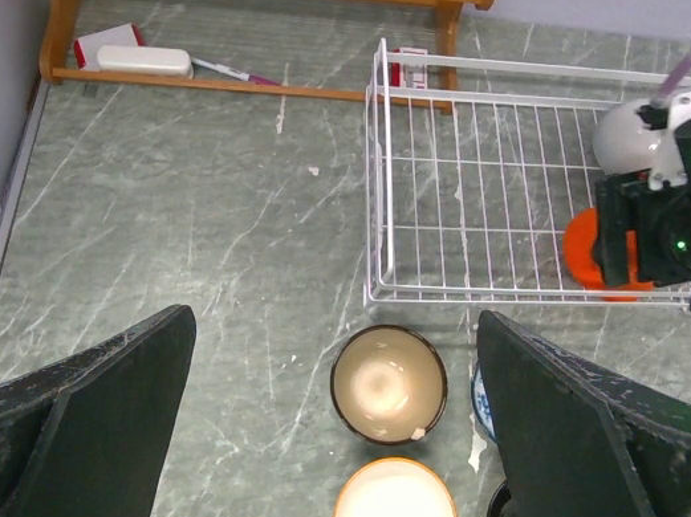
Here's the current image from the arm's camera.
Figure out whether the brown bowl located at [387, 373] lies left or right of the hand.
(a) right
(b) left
(a)
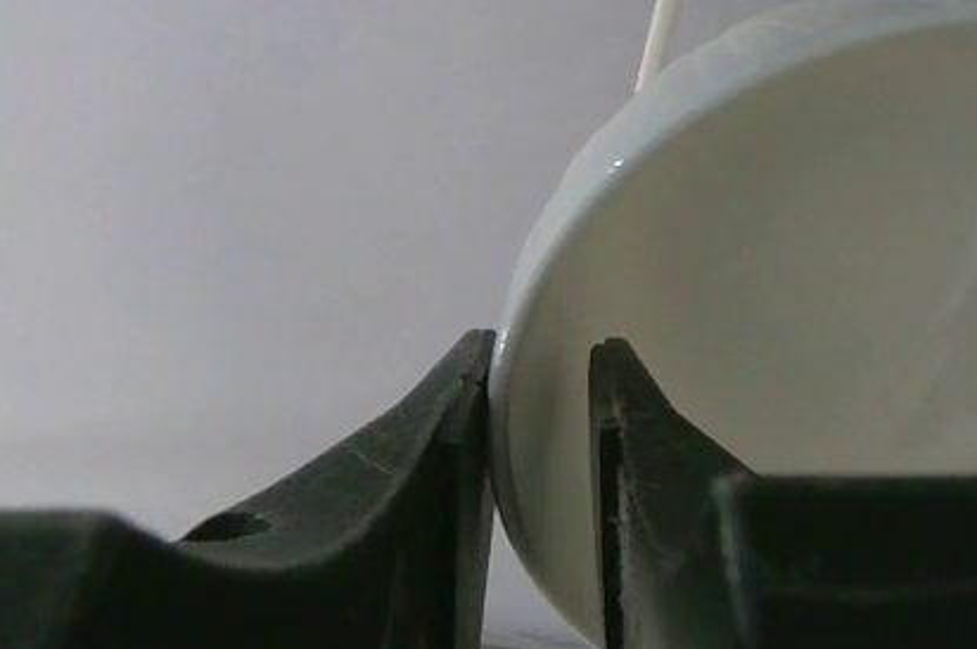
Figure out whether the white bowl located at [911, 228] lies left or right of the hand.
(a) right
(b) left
(a)
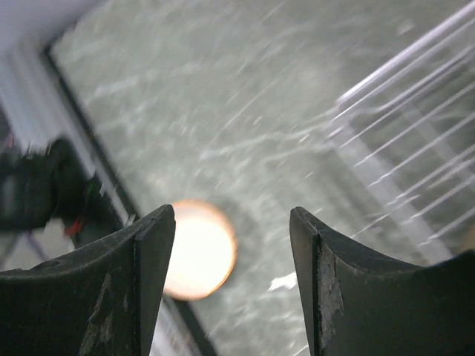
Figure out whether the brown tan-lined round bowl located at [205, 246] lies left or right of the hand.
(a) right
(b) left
(b)
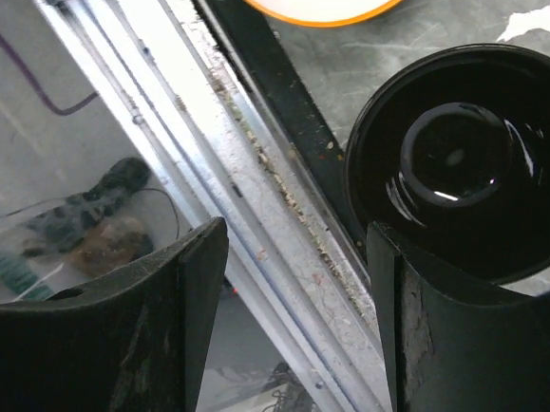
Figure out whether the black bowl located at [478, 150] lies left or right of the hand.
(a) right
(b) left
(a)
